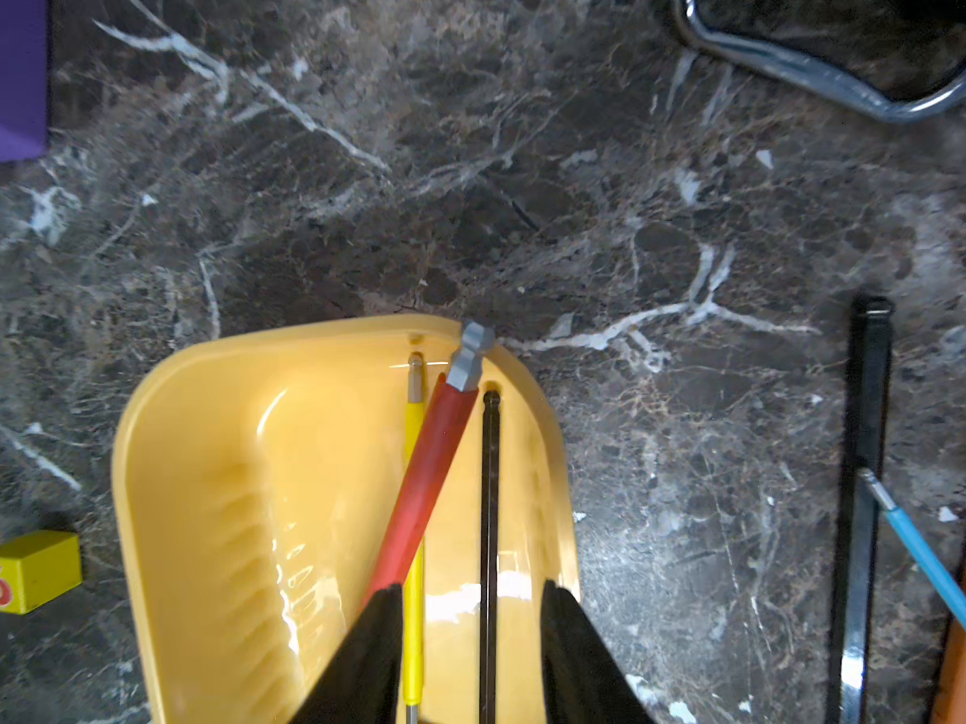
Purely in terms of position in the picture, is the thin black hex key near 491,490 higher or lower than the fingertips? Higher.
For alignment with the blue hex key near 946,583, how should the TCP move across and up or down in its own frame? 0.189 meters right, 0.054 meters down.
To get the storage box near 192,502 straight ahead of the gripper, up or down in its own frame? Down.
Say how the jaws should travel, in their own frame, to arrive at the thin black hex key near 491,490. 0.011 meters right, 0.047 meters down, 0.087 meters forward.
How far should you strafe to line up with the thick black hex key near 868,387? 0.164 meters right.
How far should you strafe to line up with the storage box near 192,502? 0.121 meters left.
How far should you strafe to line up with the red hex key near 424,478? 0.015 meters left.
